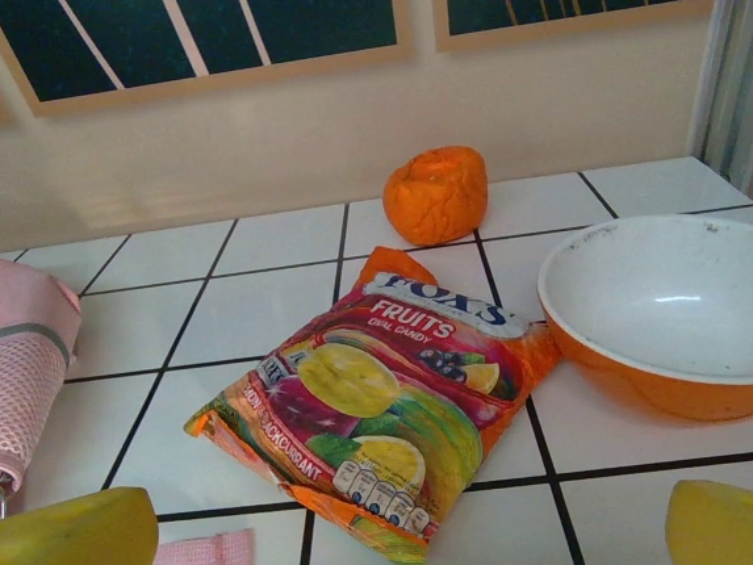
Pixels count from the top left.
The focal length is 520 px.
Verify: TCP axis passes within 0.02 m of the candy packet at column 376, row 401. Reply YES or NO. NO
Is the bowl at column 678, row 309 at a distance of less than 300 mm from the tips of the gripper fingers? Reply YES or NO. YES
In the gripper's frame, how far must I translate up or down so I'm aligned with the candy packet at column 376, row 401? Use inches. down by 2.1 in
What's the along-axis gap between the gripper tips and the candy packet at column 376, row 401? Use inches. 4.3 in
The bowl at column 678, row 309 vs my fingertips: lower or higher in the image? higher
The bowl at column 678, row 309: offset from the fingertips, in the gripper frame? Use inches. right by 5.3 in / down by 1.4 in / forward by 6.3 in
